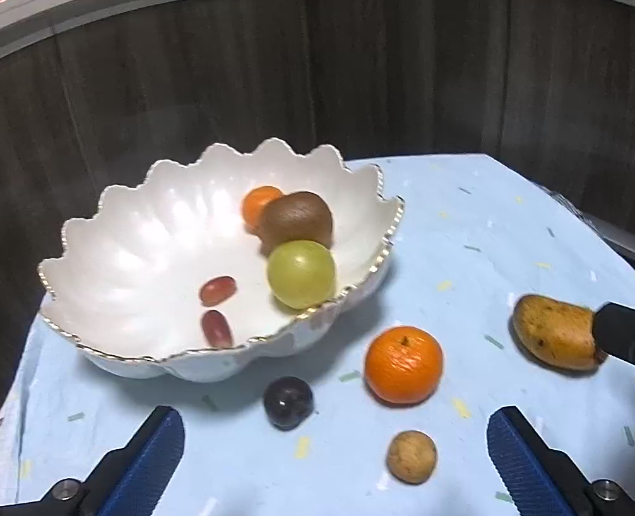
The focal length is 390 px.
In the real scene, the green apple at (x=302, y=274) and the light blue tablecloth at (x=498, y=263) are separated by 17.4 centimetres, point to point.
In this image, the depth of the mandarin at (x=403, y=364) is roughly 20.1 centimetres.
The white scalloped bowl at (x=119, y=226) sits 33.8 centimetres from the camera.
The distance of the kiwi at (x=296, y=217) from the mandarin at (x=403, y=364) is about 14.8 centimetres.
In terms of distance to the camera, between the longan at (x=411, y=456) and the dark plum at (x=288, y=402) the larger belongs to the dark plum.
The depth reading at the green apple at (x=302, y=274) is 25.3 centimetres.
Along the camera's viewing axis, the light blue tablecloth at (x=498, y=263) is 30.8 centimetres out.
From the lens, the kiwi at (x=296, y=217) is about 30.1 centimetres away.
